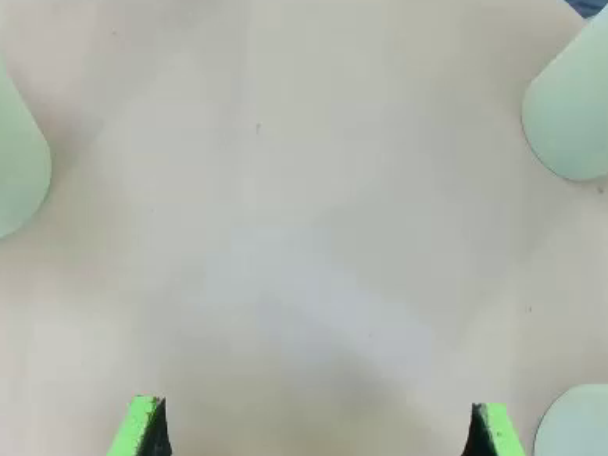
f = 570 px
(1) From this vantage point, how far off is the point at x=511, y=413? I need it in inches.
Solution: 10.6 inches
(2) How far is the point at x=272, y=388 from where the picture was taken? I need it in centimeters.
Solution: 25.4 centimeters
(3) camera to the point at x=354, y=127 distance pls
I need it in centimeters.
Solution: 28.5 centimeters
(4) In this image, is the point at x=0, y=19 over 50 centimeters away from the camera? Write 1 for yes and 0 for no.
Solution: 0
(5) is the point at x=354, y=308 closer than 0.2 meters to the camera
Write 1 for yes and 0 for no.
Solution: 0
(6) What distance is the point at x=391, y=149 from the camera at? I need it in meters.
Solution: 0.286 meters
